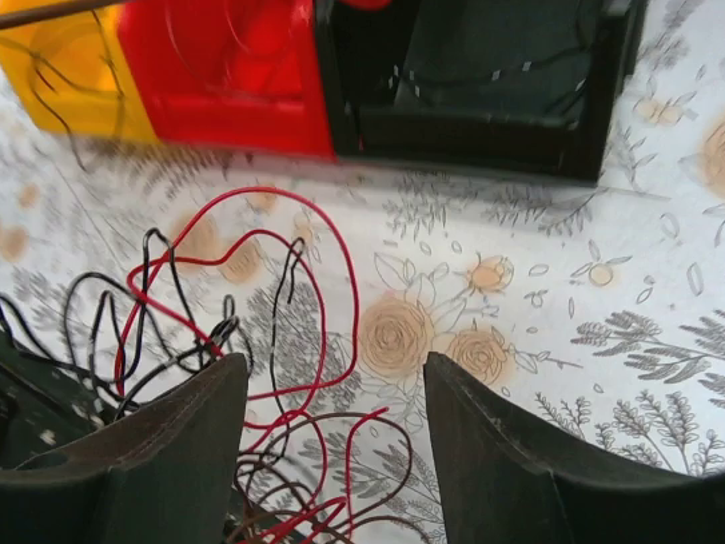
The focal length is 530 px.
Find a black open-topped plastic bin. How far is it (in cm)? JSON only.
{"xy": [482, 70], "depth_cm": 26.0}
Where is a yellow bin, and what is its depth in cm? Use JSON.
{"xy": [64, 66], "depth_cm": 36.2}
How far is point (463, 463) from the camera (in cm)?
10.4
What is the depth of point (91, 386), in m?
0.342
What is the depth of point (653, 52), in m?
0.233
